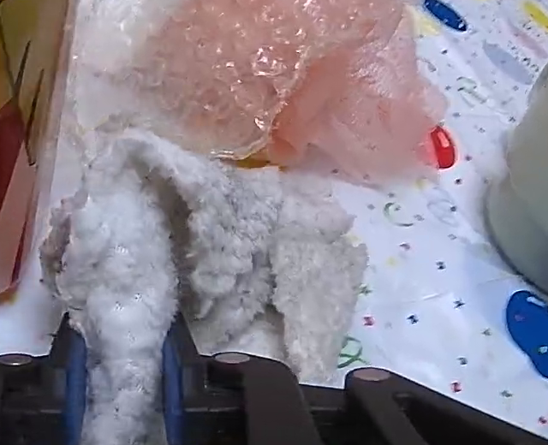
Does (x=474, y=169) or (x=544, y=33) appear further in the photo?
(x=544, y=33)

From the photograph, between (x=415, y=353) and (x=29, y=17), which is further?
(x=415, y=353)

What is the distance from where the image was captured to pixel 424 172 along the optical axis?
29.2 centimetres

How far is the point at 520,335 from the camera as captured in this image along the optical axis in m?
0.24

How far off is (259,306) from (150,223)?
0.146ft

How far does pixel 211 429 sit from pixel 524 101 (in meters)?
0.36

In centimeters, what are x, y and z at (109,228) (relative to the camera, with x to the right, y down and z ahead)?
(-3.2, 0.1, 12.2)

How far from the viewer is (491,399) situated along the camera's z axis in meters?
0.22

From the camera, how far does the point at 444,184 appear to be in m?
0.29

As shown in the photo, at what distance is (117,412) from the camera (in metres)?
0.12

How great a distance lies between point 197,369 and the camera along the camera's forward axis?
0.346 ft

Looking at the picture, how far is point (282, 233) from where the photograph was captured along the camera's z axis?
6.81 inches

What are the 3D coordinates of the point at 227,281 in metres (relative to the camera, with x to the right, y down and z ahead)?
(-0.010, 0.013, 0.144)

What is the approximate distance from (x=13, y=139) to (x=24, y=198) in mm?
22

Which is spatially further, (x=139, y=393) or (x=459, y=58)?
(x=459, y=58)

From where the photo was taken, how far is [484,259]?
26.5 cm

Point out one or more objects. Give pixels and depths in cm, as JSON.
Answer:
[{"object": "grey fluffy cloth", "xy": [195, 238], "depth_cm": 13.7}]
